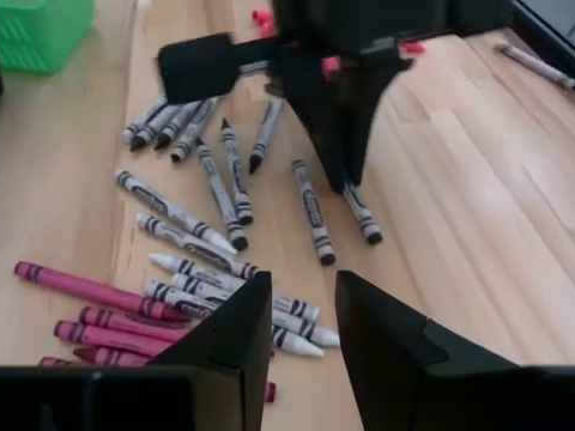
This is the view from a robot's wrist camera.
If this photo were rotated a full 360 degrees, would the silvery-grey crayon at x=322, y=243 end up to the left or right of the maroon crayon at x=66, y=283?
right
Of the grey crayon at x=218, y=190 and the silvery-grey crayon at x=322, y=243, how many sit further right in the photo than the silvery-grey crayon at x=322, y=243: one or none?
none
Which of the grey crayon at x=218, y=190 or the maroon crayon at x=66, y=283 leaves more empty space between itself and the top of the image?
the maroon crayon
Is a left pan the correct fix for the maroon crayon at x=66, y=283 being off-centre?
yes
